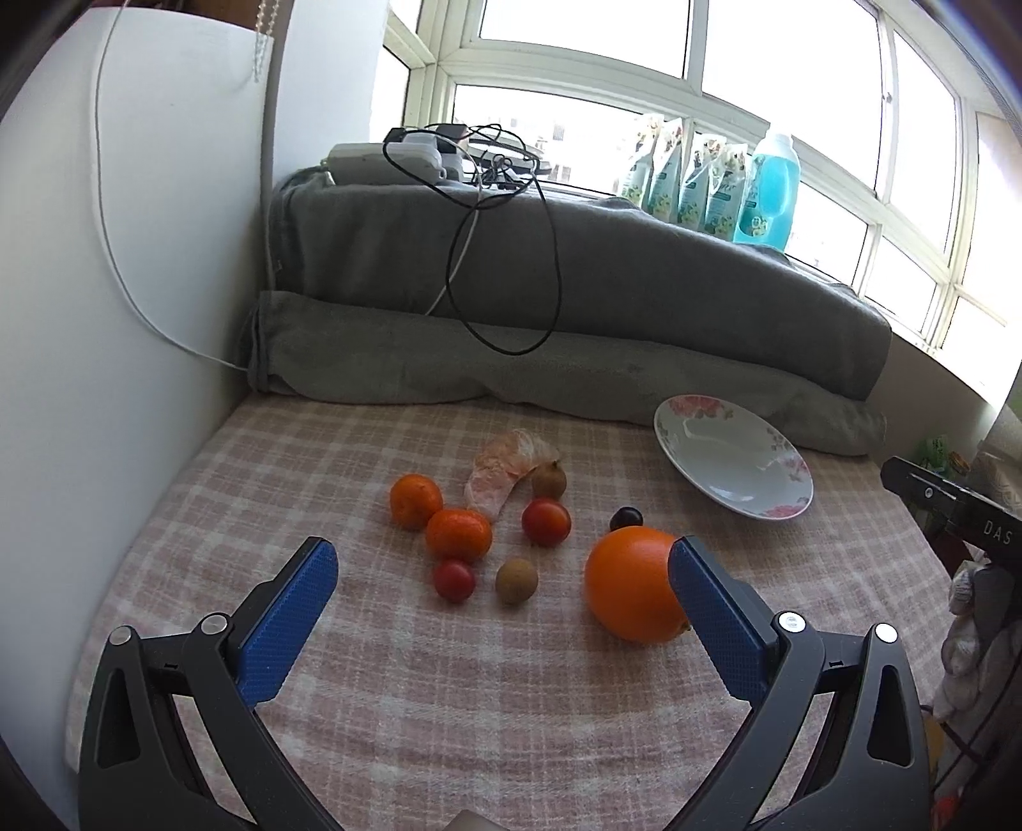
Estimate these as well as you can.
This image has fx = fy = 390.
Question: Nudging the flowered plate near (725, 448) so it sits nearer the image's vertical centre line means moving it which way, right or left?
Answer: left

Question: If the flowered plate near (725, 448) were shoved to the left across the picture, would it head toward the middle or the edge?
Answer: the middle

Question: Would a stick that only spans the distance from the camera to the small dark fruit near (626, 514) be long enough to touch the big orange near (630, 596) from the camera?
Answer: yes

